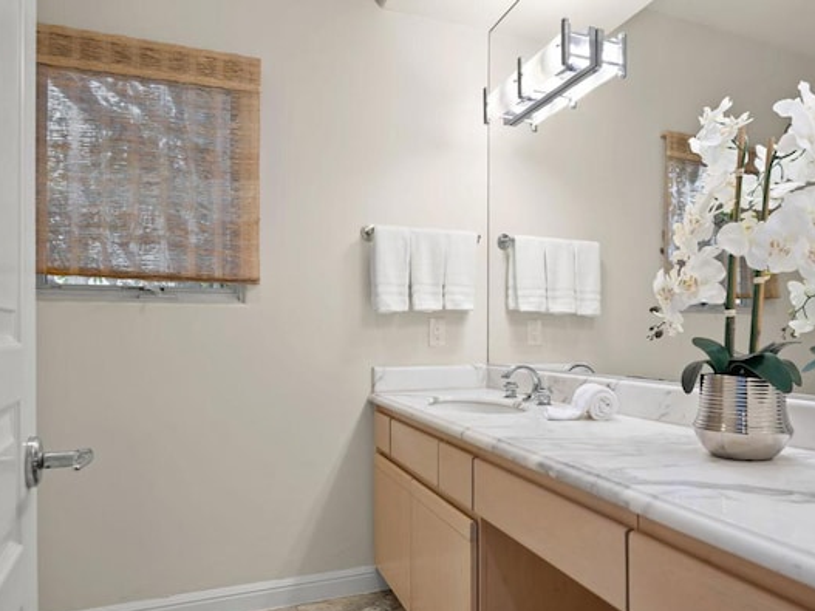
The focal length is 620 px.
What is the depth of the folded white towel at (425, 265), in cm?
252.1
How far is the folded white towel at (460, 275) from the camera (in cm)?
258.0
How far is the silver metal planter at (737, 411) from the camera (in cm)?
109.0
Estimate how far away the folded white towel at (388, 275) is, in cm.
246.1
